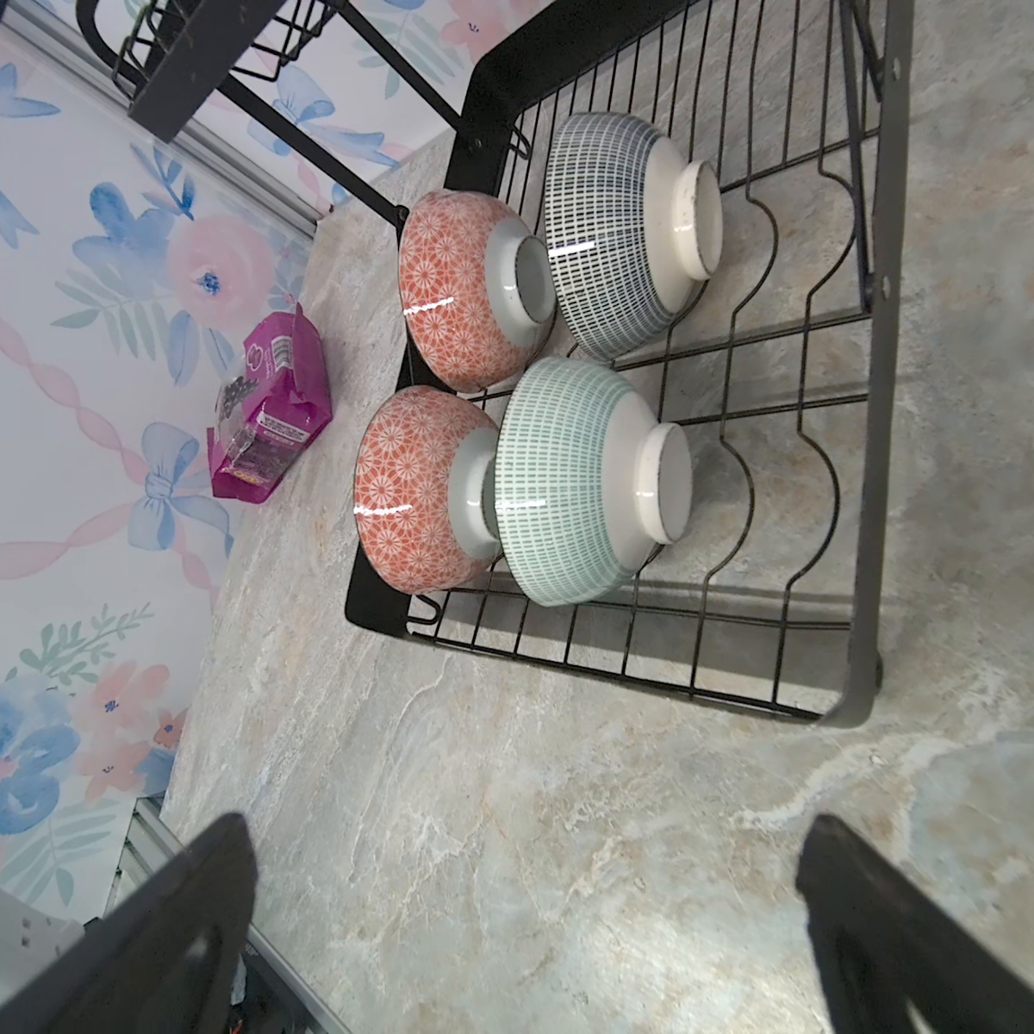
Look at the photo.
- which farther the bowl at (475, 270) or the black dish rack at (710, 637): the bowl
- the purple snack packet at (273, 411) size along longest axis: 19.6cm
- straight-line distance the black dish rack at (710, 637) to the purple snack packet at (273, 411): 47.5cm
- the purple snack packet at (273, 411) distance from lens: 57.4cm
